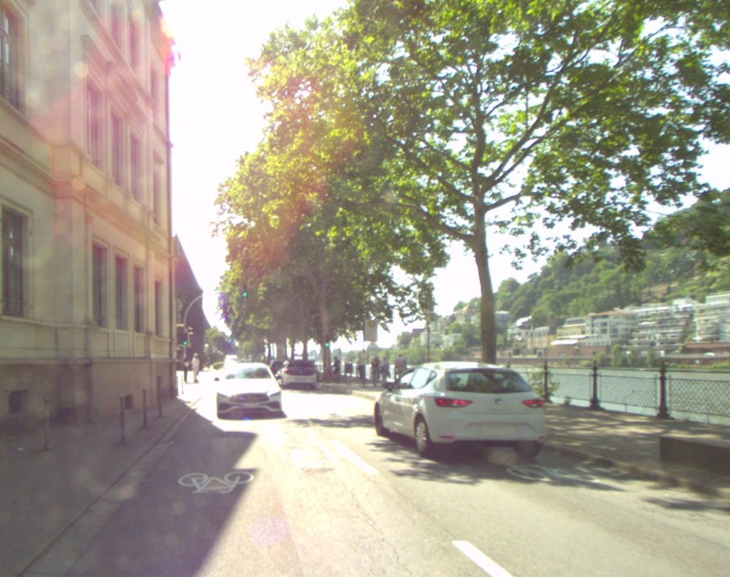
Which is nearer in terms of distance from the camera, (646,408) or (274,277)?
(646,408)

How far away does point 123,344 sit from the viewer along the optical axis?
1530cm

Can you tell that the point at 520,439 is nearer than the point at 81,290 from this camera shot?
Yes

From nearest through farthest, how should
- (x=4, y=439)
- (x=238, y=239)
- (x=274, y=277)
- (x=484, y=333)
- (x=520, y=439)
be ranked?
(x=520, y=439)
(x=4, y=439)
(x=484, y=333)
(x=238, y=239)
(x=274, y=277)

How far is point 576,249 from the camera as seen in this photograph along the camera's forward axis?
62.4ft

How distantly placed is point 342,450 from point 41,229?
7.95 m

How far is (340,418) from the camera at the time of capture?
1486 centimetres

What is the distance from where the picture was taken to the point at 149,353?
17.6 meters

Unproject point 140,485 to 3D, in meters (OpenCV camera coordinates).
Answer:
(-3.13, 2.71, 7.37)

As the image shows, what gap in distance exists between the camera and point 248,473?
8.14 metres

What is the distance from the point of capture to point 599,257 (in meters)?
20.3

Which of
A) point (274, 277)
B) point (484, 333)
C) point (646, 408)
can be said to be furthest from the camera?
point (274, 277)

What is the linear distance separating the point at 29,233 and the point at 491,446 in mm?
9602

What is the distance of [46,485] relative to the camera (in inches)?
265

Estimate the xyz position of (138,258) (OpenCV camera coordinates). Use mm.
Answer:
(-7045, -983, 17081)

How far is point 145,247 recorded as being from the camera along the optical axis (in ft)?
58.5

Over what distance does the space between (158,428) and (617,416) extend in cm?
1057

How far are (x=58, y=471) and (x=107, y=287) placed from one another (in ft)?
25.0

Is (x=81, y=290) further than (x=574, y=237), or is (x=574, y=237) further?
(x=574, y=237)

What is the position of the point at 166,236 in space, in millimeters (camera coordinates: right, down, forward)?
(-7856, -2050, 21971)

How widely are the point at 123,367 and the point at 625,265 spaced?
14.5m

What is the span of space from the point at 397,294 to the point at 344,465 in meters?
38.0

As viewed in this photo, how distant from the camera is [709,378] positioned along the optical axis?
1363 centimetres
